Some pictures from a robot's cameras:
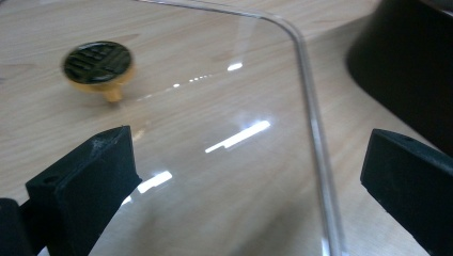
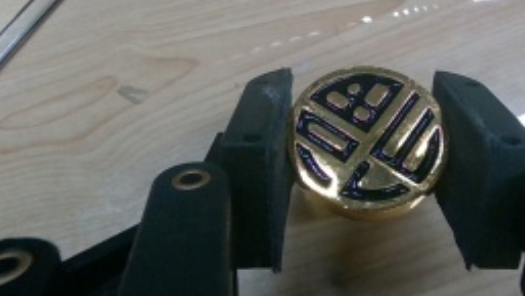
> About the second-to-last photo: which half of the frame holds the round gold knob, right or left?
Left.
